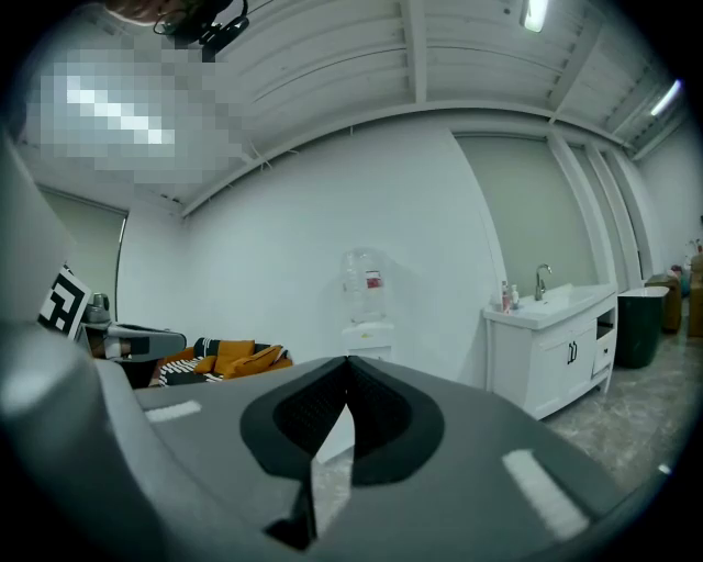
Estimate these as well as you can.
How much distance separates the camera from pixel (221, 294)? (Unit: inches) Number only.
61.3

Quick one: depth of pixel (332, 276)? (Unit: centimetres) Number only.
122.8

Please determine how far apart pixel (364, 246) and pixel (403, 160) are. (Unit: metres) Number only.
0.791

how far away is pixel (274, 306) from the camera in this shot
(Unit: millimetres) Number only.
1353

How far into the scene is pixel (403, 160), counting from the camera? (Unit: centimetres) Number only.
114.9

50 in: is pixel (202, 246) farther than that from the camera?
yes

